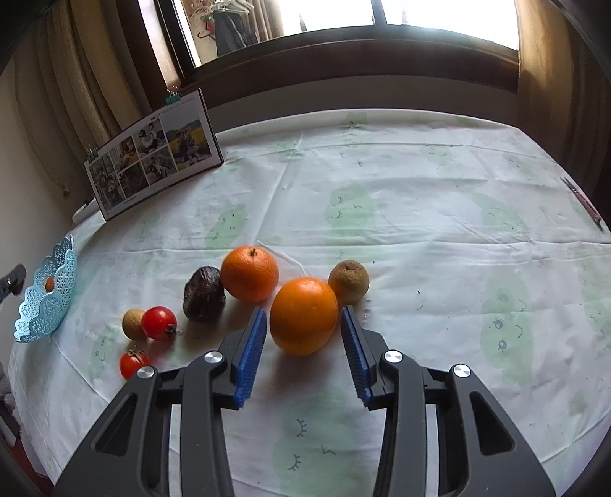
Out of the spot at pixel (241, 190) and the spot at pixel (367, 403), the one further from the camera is the spot at pixel (241, 190).
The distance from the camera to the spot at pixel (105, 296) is 21 centimeters.
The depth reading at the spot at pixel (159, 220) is 28 centimeters.
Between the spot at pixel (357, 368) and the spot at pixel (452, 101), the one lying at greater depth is the spot at pixel (452, 101).
